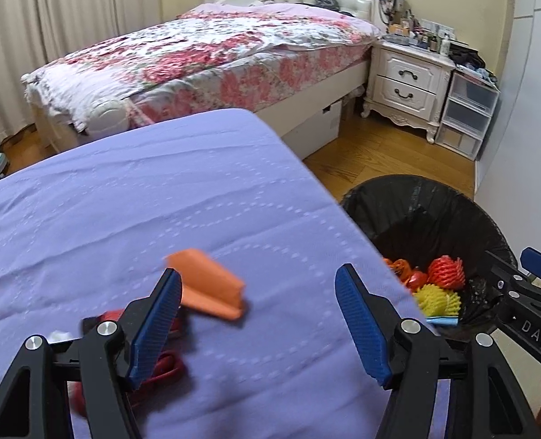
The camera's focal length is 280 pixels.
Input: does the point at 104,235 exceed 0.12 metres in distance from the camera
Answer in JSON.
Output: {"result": true}
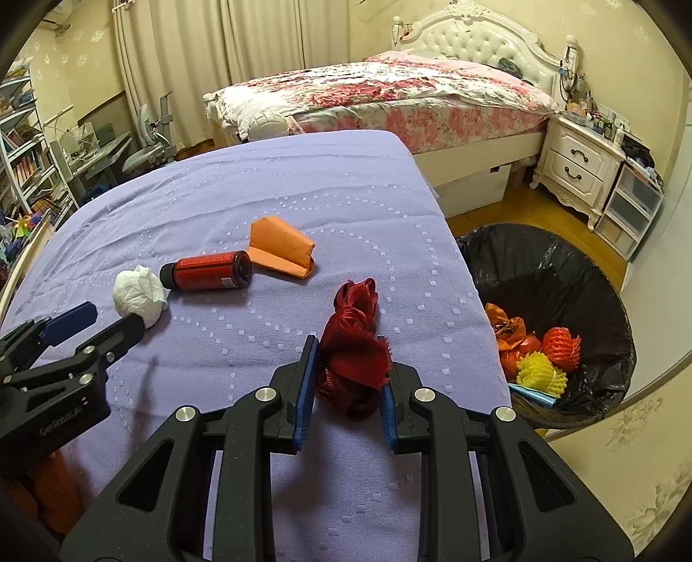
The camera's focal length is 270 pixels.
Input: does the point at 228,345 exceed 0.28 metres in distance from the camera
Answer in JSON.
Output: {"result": false}
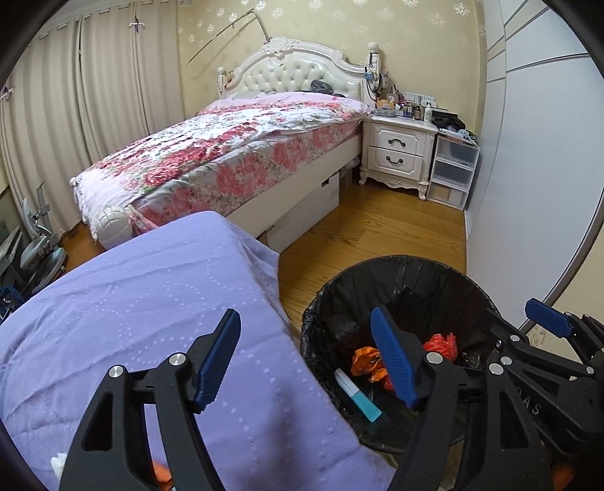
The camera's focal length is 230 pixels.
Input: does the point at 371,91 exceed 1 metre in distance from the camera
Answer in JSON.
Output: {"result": true}
